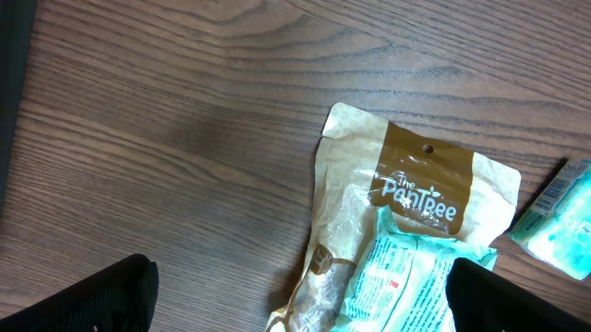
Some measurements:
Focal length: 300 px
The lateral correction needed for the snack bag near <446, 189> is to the right.
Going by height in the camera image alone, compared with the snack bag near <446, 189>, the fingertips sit lower.
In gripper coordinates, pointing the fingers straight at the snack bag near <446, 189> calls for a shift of 10.5 cm to the right and 3.4 cm down.
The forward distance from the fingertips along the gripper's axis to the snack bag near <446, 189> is 11.0 cm.
